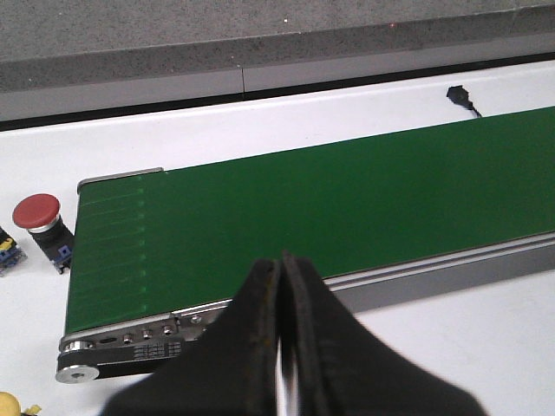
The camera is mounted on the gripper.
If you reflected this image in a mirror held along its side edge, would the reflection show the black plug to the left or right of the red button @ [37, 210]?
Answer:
Left
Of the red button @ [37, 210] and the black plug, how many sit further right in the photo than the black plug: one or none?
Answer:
None
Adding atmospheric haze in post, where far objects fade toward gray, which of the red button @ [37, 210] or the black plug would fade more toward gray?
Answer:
The black plug
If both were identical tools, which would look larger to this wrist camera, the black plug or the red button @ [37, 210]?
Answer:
The red button
